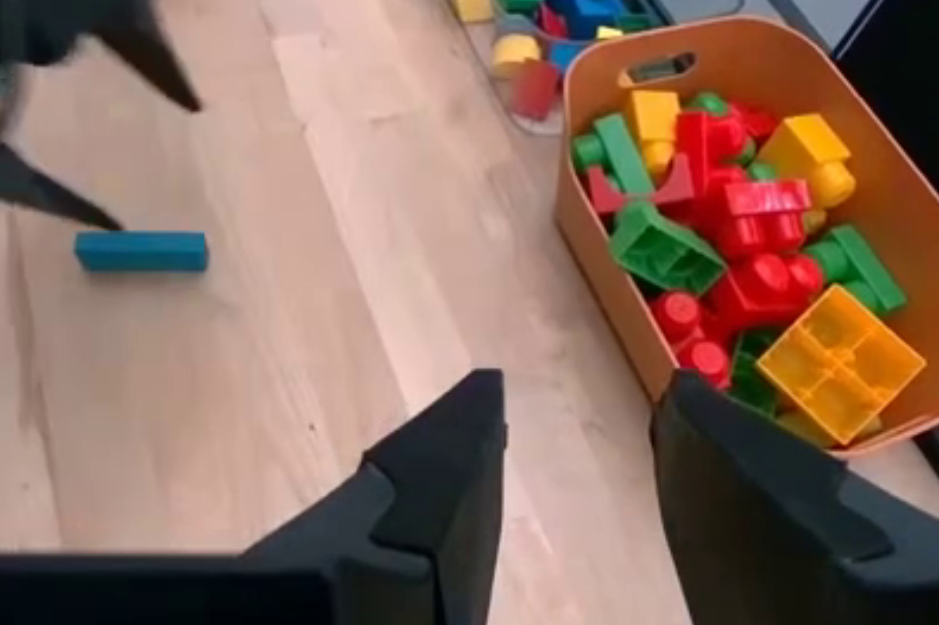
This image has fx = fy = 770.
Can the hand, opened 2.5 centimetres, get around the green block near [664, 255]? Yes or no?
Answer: no
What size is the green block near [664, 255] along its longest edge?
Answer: 6.8 centimetres or so.
